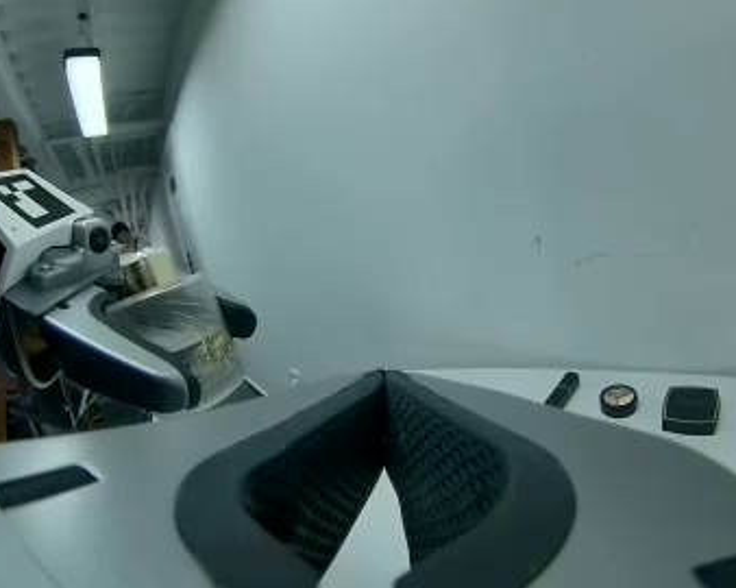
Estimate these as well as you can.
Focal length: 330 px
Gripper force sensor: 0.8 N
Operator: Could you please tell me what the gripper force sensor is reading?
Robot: The gripper force sensor is reading 0.8 N.
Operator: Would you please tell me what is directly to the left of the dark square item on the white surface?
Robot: A small round item with a dark rim and a sectioned top is directly to the left of the dark square item.
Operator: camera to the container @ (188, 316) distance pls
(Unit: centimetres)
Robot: 18.4 centimeters
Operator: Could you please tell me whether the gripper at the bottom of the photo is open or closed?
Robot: Closed, with the tips touching.
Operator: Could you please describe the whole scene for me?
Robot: A gripper with dark, textured fingers is in the foreground, in front of a white surface and a plain pale wall. On the right of the surface are a dark stick-like item, a small round item with a sectioned top, and a dark square item. On the left, another robotic gripper with a black-and-white marker holds a clear plastic package, and a bright ceiling light hangs above.
